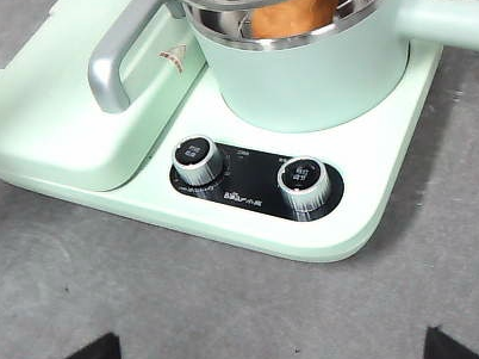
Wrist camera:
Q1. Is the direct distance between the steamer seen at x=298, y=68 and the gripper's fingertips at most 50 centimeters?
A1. yes

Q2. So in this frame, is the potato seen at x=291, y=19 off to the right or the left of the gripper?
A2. right

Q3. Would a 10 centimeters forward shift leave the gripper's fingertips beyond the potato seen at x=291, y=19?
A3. no

